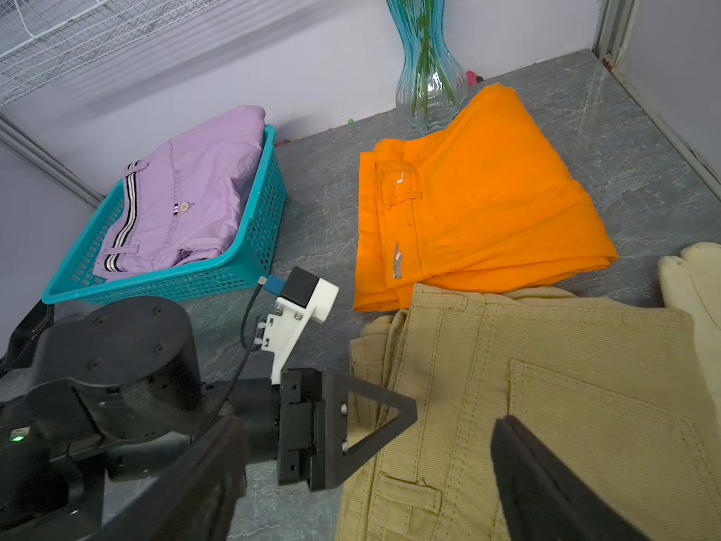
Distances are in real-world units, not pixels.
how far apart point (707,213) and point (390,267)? 33.9 centimetres
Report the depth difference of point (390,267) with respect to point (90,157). -35.3 centimetres
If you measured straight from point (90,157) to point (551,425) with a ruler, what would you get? 99.3 centimetres
